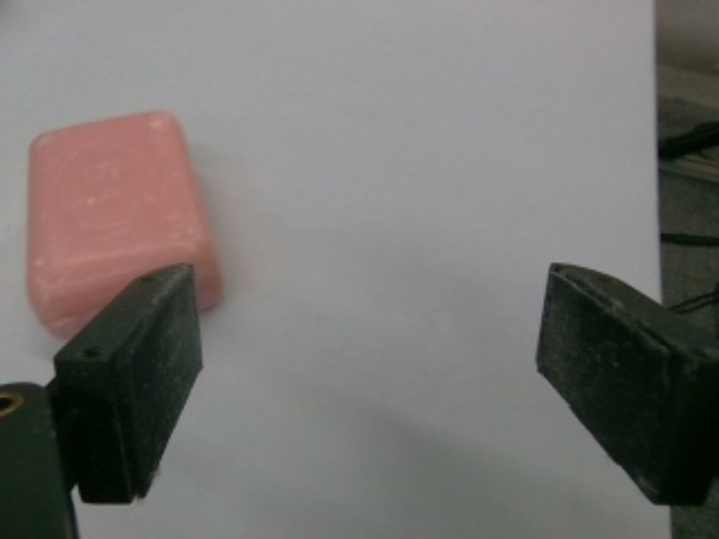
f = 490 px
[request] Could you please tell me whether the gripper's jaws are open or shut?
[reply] Open
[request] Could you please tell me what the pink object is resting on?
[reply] A white surface
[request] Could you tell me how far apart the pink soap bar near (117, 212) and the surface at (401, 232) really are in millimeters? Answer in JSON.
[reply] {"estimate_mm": 93}
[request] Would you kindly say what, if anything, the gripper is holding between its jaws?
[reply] The gripper is not holding anything between its jaws.
